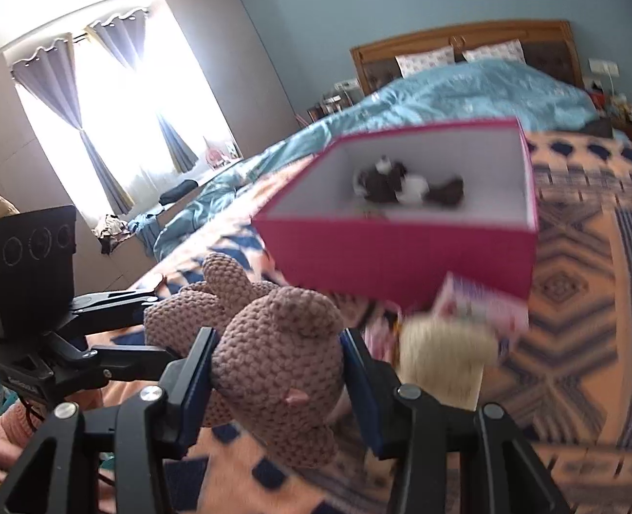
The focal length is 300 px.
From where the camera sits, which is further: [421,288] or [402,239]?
[421,288]

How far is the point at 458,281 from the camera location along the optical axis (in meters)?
0.198

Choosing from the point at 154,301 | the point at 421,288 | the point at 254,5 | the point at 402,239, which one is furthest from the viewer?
the point at 254,5

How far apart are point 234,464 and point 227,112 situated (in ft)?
8.702

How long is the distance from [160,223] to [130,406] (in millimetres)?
2277

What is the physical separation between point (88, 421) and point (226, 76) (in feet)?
9.262

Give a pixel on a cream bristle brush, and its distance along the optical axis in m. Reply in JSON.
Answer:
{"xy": [443, 359], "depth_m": 0.157}

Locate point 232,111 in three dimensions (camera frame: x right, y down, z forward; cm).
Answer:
(-70.8, -129.4, 235.2)

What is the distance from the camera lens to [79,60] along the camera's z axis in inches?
58.55

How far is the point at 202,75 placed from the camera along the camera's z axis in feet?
6.828

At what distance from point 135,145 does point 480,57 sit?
266.5cm

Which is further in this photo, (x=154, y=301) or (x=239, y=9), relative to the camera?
(x=239, y=9)

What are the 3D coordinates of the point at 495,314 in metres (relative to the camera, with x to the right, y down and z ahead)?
(0.125, 0.039, 0.177)

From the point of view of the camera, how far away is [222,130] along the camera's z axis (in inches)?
95.06

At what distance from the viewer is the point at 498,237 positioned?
0.180 metres

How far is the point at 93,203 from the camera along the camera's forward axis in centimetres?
184.9

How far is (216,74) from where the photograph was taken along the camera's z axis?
2168 millimetres

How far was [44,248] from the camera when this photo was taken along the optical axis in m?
0.138
